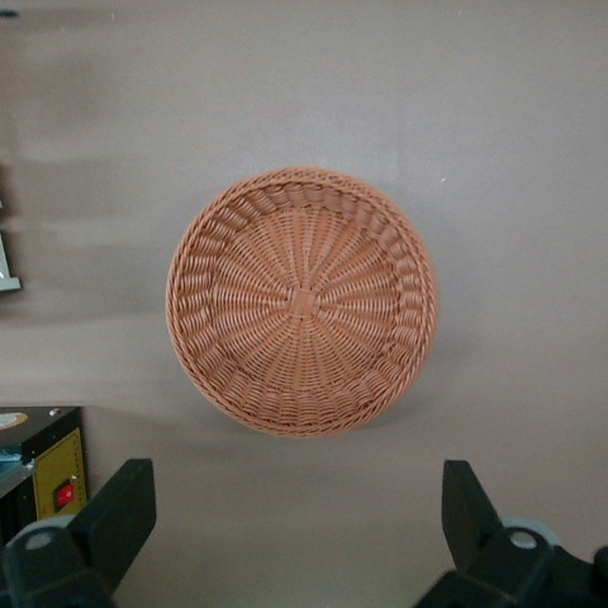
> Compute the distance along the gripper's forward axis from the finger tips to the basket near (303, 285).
Roughly 0.413 m
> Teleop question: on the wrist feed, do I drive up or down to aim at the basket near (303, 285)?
Up
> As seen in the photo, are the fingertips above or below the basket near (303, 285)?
Below
